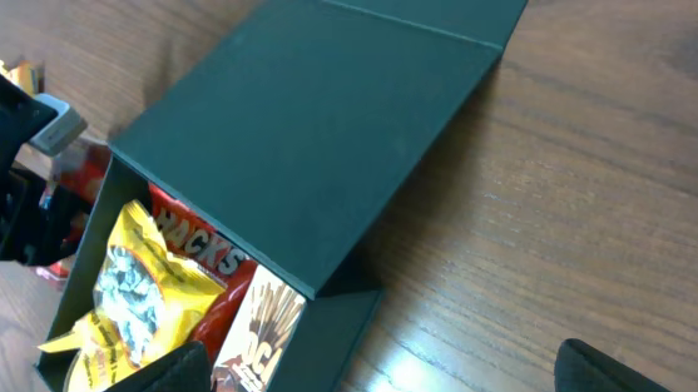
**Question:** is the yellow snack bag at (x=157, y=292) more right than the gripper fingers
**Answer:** no

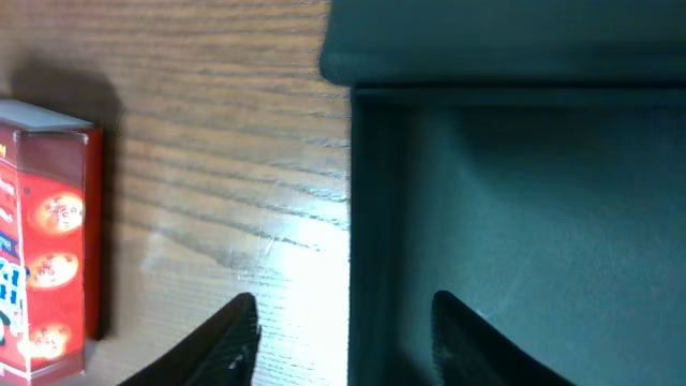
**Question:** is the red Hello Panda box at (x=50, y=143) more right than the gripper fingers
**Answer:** no

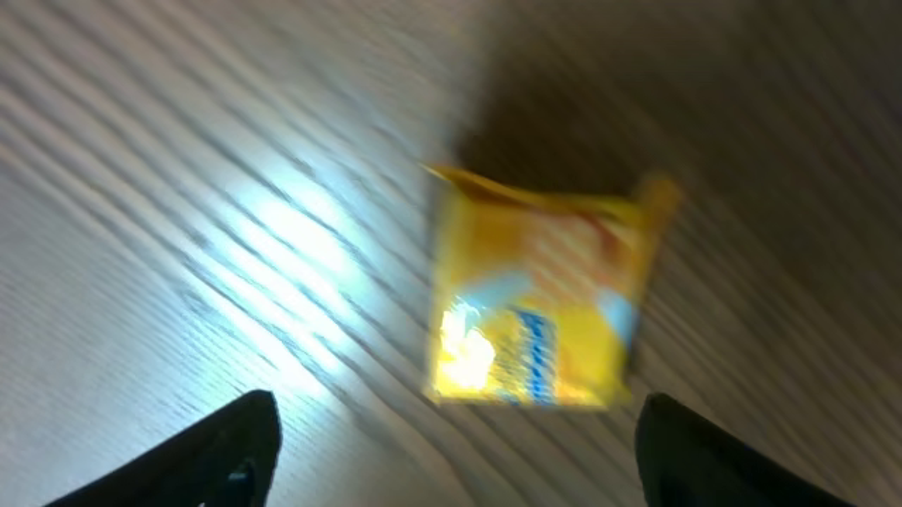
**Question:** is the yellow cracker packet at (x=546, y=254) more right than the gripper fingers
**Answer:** yes

